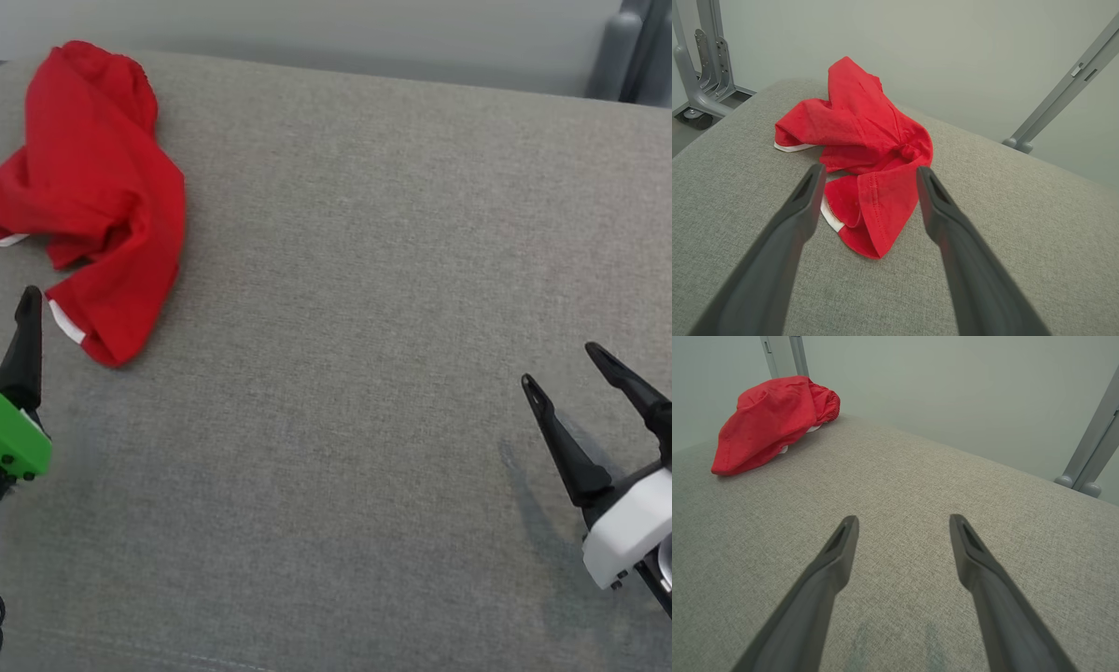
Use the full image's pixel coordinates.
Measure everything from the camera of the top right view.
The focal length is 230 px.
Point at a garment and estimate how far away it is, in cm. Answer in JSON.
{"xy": [864, 154], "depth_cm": 22.0}
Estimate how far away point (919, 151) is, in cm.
20.6
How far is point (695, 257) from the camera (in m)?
0.17
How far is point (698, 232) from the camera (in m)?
0.19
